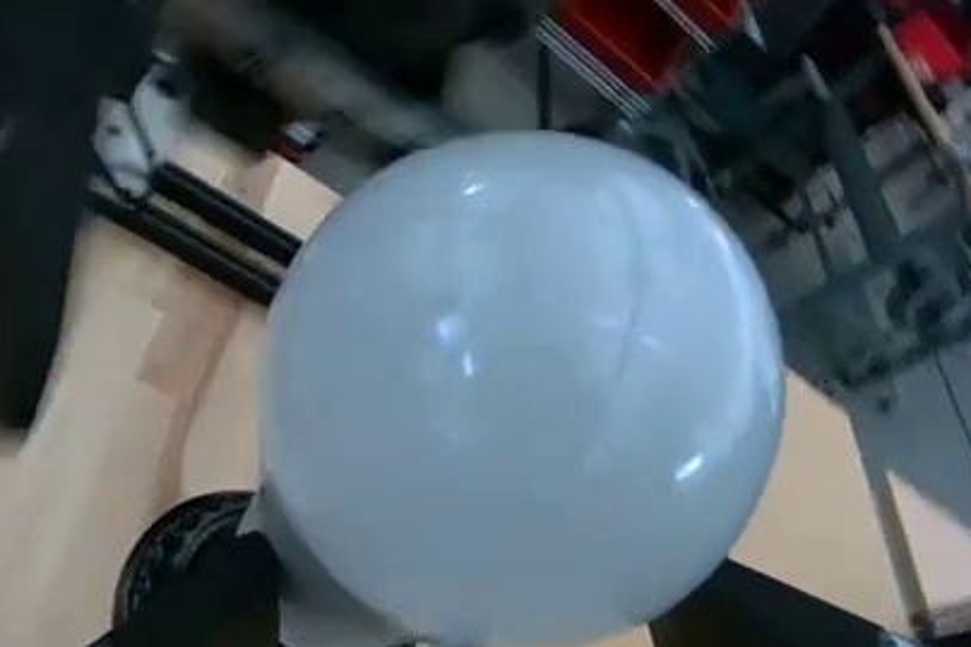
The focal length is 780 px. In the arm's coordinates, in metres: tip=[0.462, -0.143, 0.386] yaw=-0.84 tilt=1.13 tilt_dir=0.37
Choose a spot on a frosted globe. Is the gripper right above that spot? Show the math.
Frosted globe: pixel (522, 390)
Spot straight below the gripper: (461, 564)
Error right in the picture ≈ -0.021 m (as if seen from straight overhead; perspective puts the point's pixel right of the landing spot)
Error up in the picture ≈ -0.001 m
Picture right, in the arm's axes = (cos(yaw), sin(yaw)) = (cos(-0.84), sin(-0.84)) = (0.667, -0.745)
Picture up, in the arm's axes = (-sin(yaw), cos(yaw)) = (0.745, 0.667)
Move = error right · picture right + error up · picture up = -0.021 · (0.667, -0.745) + (-0.001) · (0.745, 0.667) = (-0.015, 0.015) m
New position = tip + move = (0.462, -0.143) + (-0.015, 0.015) = (0.447, -0.128) m
Distance to move = √((-0.015)² + 0.015²) = 0.021 m
Lined up (within 0.02 m)? 0.021 ≥ 0.02, so no
